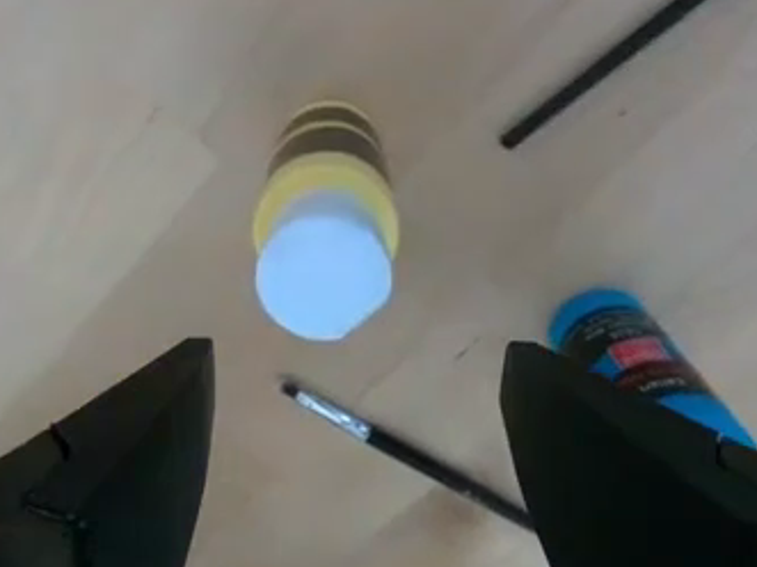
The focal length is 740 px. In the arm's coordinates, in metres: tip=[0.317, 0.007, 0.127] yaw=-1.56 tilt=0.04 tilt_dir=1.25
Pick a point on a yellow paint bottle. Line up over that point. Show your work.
Yellow paint bottle: pixel (325, 248)
Going straight down, the gripper lands at: (349, 279)
Gap right in the image ≈ -0.005 m
Gap up in the image ≈ 0.006 m
Image right, in the arm's axes = (cos(yaw), sin(yaw)) = (cos(-1.56), sin(-1.56)) = (0.011, -1.000)
Image up, in the arm's axes = (-sin(yaw), cos(yaw)) = (1.000, 0.011)
Move = gap right × image right + gap up × image up = -0.005 × (0.011, -1.000) + 0.006 × (1.000, 0.011) = (0.006, 0.005) m
Goal = tip + move = (0.317, 0.007) + (0.006, 0.005) = (0.323, 0.012) m
Distance to move = √(0.006² + 0.005²) = 0.008 m
Already lined up (within 0.02 m)? 0.008 < 0.02, so yes
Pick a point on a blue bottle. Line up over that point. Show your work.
Blue bottle: pixel (641, 364)
Going straight down, the gripper lands at: (349, 279)
Gap right in the image ≈ 0.084 m
Gap up in the image ≈ -0.046 m
Image right, in the arm's axes = (cos(yaw), sin(yaw)) = (cos(-1.56), sin(-1.56)) = (0.011, -1.000)
Image up, in the arm's axes = (-sin(yaw), cos(yaw)) = (1.000, 0.011)
Move = gap right × image right + gap up × image up = 0.084 × (0.011, -1.000) + (-0.046) × (1.000, 0.011) = (-0.045, -0.085) m
Goal = tip + move = (0.317, 0.007) + (-0.045, -0.085) = (0.272, -0.078) m
Distance to move = √((-0.045)² + (-0.085)²) = 0.096 m
Already lined up (within 0.02 m)? 0.096 ≥ 0.02, so no
